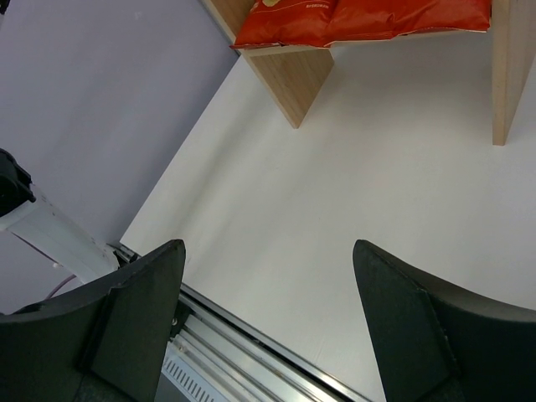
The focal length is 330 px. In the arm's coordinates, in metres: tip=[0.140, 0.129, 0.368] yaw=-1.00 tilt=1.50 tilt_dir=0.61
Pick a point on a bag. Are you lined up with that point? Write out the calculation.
Bag: pixel (274, 21)
Going straight down, the gripper lands at: (417, 364)
Gap right in the image ≈ -0.044 m
Gap up in the image ≈ 0.430 m
Image right, in the arm's axes = (cos(yaw), sin(yaw)) = (cos(-1.00), sin(-1.00)) = (0.540, -0.841)
Image up, in the arm's axes = (-sin(yaw), cos(yaw)) = (0.841, 0.540)
Move = gap right × image right + gap up × image up = -0.044 × (0.540, -0.841) + 0.430 × (0.841, 0.540) = (0.338, 0.269) m
Goal = tip + move = (0.140, 0.129) + (0.338, 0.269) = (0.478, 0.398) m
Length of the move = √(0.338² + 0.269²) = 0.432 m
Lined up (within 0.02 m)? 0.432 ≥ 0.02, so no
